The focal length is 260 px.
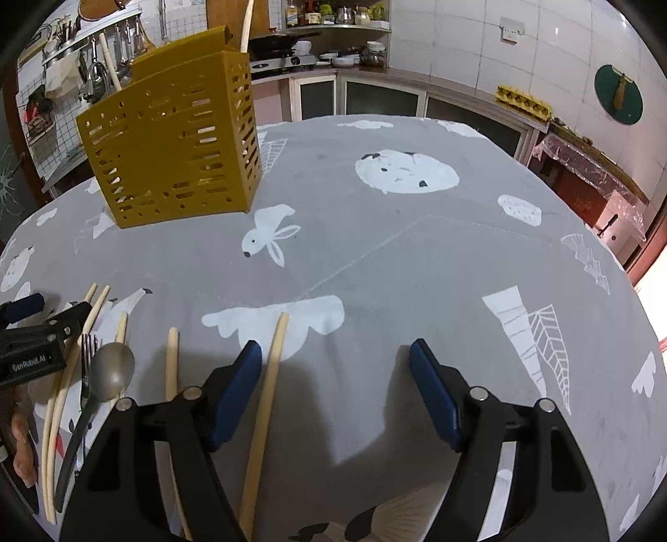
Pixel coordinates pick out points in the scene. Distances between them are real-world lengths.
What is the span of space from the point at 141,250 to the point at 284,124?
10.48 inches

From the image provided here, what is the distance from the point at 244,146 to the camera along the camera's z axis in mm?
180

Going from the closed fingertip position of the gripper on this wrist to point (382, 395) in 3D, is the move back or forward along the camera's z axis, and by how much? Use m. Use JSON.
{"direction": "back", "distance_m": 0.019}

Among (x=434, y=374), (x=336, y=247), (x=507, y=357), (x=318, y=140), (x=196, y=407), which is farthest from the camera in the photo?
(x=318, y=140)

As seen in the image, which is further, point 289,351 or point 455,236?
point 455,236

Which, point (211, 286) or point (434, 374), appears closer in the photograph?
point (434, 374)

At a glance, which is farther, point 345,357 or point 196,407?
point 345,357

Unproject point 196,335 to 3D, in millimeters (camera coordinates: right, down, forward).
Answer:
(-78, 35, 127)

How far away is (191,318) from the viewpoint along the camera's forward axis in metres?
0.13

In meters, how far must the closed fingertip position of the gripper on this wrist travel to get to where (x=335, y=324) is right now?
0.01

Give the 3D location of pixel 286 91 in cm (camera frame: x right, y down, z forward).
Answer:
(-24.1, -91.3, 103.2)

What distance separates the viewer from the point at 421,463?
0.285 ft

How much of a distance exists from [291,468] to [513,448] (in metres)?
0.11

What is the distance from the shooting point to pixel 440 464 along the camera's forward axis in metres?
0.09

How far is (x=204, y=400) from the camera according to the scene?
0.230ft

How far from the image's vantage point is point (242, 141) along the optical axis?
0.17 m

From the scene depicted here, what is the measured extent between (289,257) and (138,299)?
0.376 feet

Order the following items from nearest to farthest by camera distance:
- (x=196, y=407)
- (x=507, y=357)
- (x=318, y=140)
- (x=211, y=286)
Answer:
(x=196, y=407), (x=507, y=357), (x=211, y=286), (x=318, y=140)

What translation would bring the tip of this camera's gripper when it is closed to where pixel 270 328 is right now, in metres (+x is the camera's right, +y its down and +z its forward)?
(-0.035, -0.007, 0.003)

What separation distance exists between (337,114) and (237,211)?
1.43 metres

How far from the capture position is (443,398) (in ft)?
0.24

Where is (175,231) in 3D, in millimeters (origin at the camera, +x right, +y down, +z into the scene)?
(-134, -36, 186)

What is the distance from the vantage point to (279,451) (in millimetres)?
92

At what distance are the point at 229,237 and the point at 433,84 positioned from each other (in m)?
1.16

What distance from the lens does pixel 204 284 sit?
0.15 meters

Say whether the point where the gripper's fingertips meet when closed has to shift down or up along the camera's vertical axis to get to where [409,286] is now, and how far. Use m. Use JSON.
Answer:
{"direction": "up", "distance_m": 0.029}
